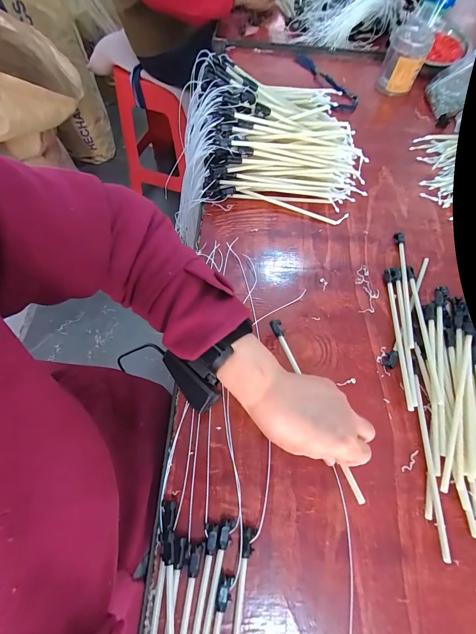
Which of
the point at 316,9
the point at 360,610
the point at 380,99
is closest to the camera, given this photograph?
the point at 360,610

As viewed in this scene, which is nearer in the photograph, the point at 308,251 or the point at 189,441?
the point at 189,441

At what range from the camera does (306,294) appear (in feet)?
1.291

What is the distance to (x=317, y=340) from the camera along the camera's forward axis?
14.37 inches

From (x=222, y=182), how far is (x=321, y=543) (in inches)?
18.50

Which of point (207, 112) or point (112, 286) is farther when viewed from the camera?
point (207, 112)

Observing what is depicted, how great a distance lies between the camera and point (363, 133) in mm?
596

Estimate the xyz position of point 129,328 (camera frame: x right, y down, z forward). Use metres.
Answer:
(-0.408, 0.045, 1.069)

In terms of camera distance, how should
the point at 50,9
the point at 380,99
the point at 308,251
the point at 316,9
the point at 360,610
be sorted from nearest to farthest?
the point at 360,610 → the point at 308,251 → the point at 380,99 → the point at 316,9 → the point at 50,9

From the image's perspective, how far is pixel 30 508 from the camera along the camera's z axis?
0.118 m

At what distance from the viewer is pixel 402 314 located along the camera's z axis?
0.384 m

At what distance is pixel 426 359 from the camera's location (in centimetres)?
34.4

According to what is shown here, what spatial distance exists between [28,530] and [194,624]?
0.713ft

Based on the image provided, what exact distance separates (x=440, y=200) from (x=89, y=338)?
107.5cm

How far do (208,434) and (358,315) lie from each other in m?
0.248

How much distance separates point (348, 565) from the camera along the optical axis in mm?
264

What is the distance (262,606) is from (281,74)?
932mm

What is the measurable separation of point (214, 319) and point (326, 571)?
0.837 ft

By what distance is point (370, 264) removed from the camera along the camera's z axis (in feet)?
1.393

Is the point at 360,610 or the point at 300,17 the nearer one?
the point at 360,610

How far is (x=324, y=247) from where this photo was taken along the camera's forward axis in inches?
17.15

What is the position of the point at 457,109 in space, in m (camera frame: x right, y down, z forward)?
(0.467, -0.442, 0.605)

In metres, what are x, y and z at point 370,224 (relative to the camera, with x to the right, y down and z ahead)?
(0.216, -0.150, 0.460)
